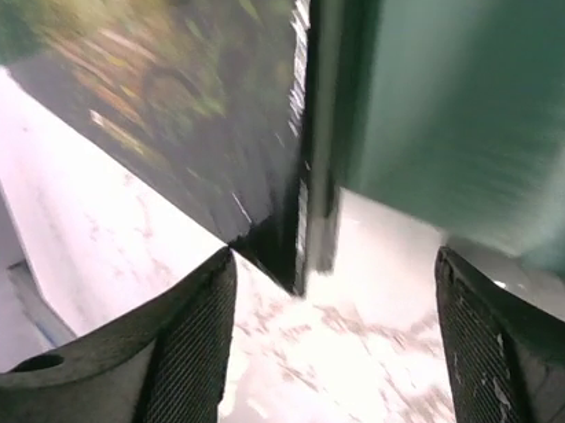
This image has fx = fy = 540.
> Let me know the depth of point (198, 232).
Approx. 9.9 in.
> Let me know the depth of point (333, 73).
Approx. 3.8 in.
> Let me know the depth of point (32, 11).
Approx. 6.3 in.
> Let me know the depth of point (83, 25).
Approx. 5.5 in.
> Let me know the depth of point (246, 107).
Approx. 4.2 in.
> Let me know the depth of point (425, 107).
Approx. 3.9 in.
